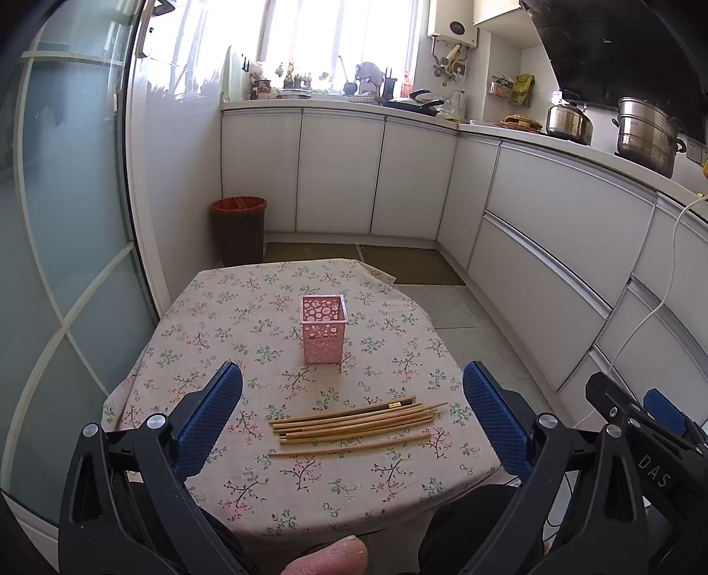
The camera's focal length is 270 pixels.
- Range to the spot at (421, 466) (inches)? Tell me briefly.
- Estimated at 12.7 inches.
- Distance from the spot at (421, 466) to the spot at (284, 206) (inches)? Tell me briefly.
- That's roughly 50.8 inches.
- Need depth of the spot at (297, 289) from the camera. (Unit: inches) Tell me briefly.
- Depth: 25.8 inches.
